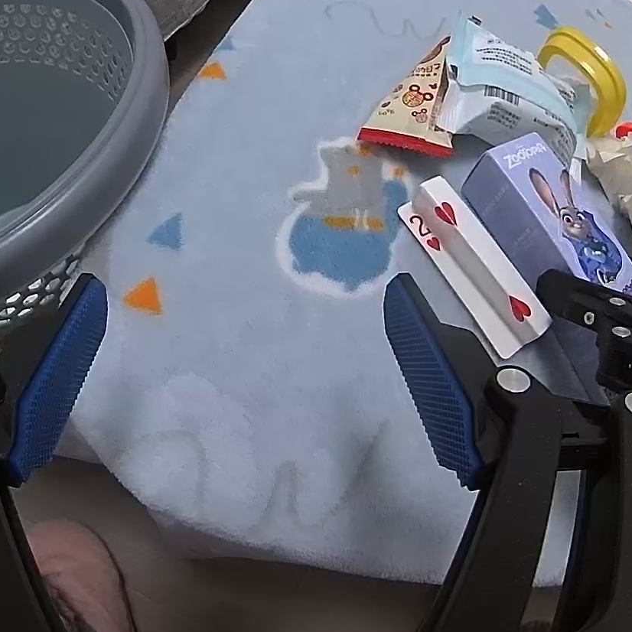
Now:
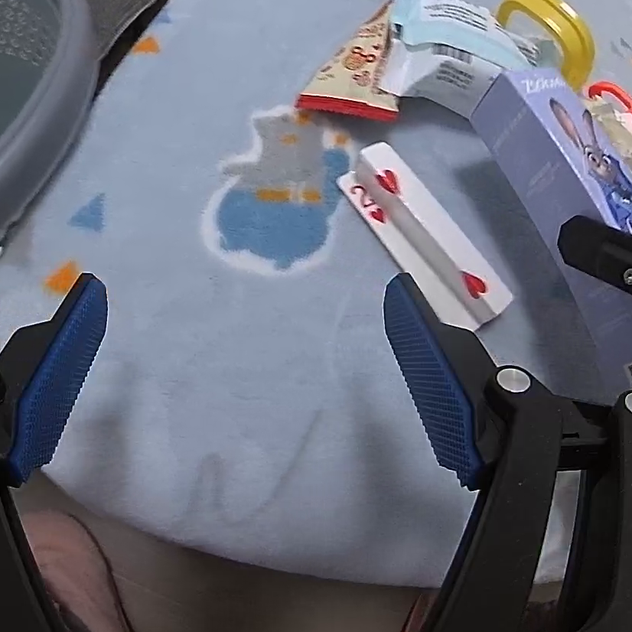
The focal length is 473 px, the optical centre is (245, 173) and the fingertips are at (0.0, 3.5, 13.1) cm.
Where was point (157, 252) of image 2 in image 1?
[234, 274]
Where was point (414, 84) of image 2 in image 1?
[467, 123]
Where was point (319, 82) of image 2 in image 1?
[379, 116]
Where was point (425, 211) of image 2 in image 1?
[477, 241]
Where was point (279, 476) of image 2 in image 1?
[348, 483]
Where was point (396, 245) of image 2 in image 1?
[450, 272]
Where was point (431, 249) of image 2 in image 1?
[482, 276]
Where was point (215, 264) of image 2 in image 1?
[289, 285]
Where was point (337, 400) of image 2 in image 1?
[402, 414]
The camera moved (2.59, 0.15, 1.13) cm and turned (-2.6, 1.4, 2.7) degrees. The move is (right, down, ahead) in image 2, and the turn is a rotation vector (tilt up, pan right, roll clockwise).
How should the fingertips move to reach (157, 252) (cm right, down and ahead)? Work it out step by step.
In image 1: (234, 274)
Lens distortion: small
Without the rotation = (234, 274) rotated by (2.6, -1.4, -2.7) degrees = (227, 253)
Disparity in x = 227 - 157 = 70 px
Pixels from centre = 227 - 245 = -18 px
Depth = (focal length · move right - pixels from centre · move ahead) / disparity = (473 · 2.59 - (-18) · 1.13) / 70 = (1225.07 - (-20.34)) / 70 = 1245.41 / 70 = 17.8 cm
Right of the camera = (x - centre x) · depth / focal length = (157 - 245) · 17.8 / 473 = -3.3 cm
Down from the camera = (y - centre y) · depth / focal length = (252 - 173) · 17.8 / 473 = 3.0 cm
Offset = (right, down, depth) - fingertips = (-3.3, 3.0, 17.8) - (0.0, 3.5, 13.1) = (-3.3, -0.5, 4.7) cm
Between the fingers? no
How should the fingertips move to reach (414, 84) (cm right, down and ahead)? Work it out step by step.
In image 1: (467, 123)
Lens distortion: too large to triangulate
Estimated depth ≈ 20.5 cm
Right of the camera ≈ 7.8 cm
Down from the camera ≈ -4.1 cm
Offset = (right, down, depth) - fingertips = (7.8, -4.1, 20.5) - (0.0, 3.5, 13.1) = (7.8, -7.6, 7.4) cm
Between the fingers? no
